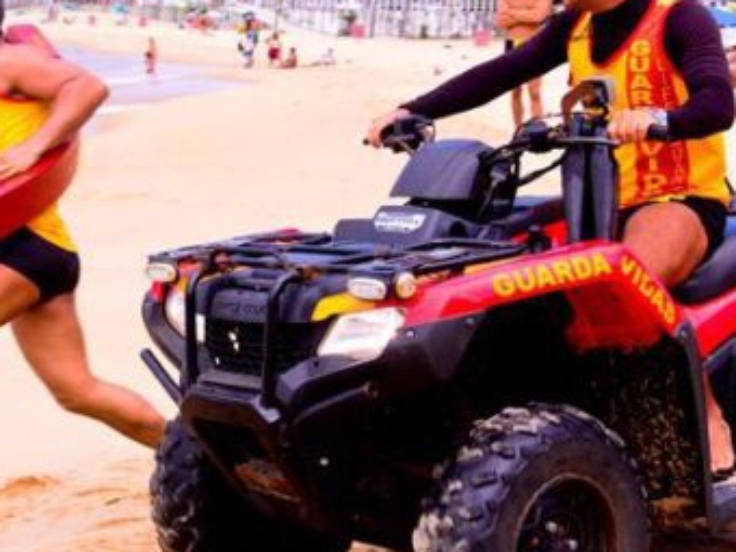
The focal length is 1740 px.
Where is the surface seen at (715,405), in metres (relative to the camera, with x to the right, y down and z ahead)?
(0.96, 0.36, 4.88)

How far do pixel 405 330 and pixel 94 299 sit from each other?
21.3 ft

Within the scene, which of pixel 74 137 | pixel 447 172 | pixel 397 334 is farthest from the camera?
pixel 74 137

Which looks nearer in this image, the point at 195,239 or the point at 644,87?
the point at 644,87

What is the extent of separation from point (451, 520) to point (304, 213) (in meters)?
9.75

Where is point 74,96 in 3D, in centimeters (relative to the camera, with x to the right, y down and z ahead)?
(-90, -55, 533)

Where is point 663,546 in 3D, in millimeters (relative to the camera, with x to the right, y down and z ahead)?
(893, 819, 5290)

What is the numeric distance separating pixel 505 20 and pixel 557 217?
31.1ft

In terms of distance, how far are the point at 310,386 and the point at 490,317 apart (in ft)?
1.92

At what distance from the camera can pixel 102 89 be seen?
5351mm

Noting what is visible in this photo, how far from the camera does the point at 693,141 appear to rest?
4802 millimetres

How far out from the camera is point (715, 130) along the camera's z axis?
4.54 metres

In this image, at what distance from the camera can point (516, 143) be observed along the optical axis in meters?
4.47

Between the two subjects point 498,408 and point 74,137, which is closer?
point 498,408

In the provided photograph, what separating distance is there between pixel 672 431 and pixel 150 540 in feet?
5.76

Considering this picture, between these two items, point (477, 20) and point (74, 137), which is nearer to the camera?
point (74, 137)

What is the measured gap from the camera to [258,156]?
18650 mm

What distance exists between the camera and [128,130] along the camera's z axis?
24.1 metres

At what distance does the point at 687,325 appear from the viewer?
14.5 ft

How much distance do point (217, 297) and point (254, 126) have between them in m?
19.6

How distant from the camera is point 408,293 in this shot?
376 centimetres

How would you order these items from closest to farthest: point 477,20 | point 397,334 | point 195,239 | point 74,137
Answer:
1. point 397,334
2. point 74,137
3. point 195,239
4. point 477,20

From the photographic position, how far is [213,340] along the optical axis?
13.6ft
